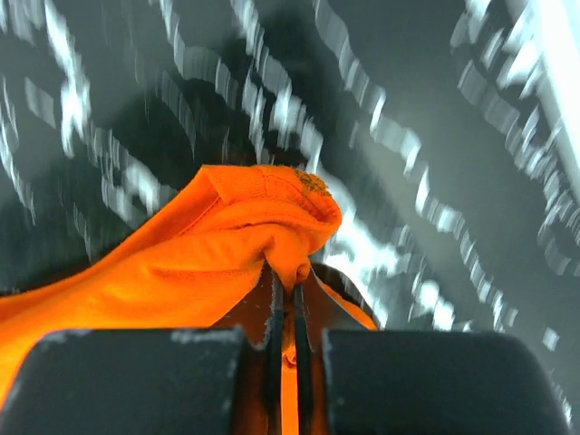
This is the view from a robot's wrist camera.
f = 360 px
Not the pixel distance, the real one: how far is the surface at [352, 53] from the surface at [449, 148] (centimetres)?

Roughly 5.6 centimetres.

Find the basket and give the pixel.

Not in frame.

Straight-line distance, the surface at [56, 314] to the surface at [433, 32] (centimetres)?

Roughly 19.1 centimetres.

Where in the image do you see a bunched orange cloth, and how far from the camera (in centimetres)?

[227, 254], 14.1 centimetres

